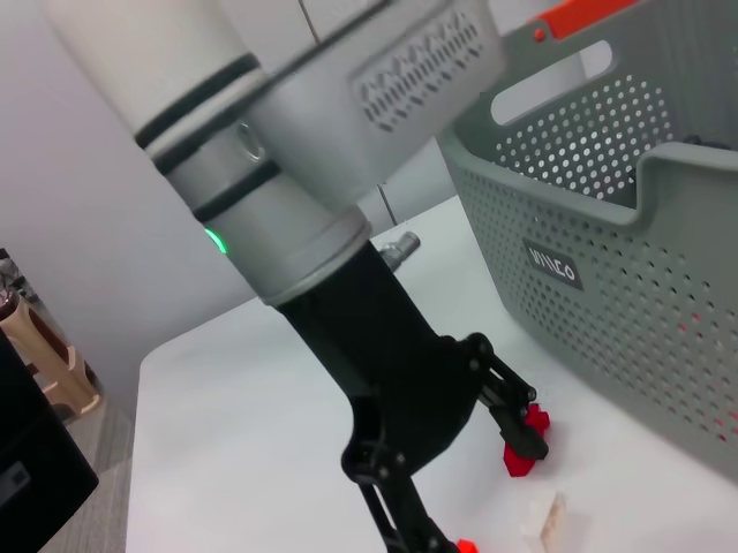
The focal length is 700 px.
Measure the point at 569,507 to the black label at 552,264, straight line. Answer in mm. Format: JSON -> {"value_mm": 134}
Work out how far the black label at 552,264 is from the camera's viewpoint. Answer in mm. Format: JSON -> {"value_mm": 397}
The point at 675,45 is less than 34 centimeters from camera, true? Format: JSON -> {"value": false}
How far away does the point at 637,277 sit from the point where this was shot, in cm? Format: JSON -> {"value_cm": 32.3}
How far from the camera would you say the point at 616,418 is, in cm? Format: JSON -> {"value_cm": 42.4}
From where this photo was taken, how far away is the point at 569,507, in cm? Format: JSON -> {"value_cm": 38.4}
